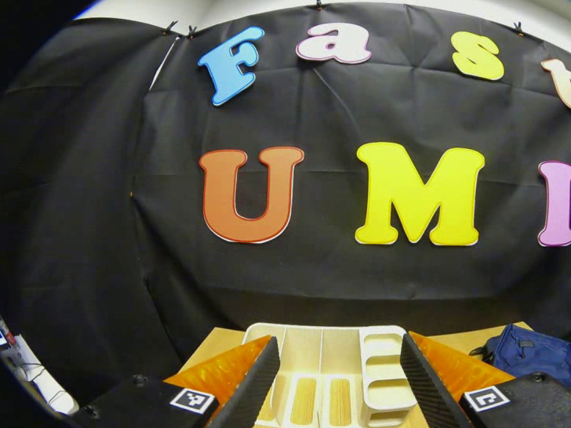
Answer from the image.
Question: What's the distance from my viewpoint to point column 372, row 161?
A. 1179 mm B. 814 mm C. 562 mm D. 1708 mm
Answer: C

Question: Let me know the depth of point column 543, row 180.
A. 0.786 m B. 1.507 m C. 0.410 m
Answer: C

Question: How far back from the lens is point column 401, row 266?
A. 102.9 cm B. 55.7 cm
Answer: B

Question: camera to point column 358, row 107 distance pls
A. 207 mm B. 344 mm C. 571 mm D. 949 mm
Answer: C

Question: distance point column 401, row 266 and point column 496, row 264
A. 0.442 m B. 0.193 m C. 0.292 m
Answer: C

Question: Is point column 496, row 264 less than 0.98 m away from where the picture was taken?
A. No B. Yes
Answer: B

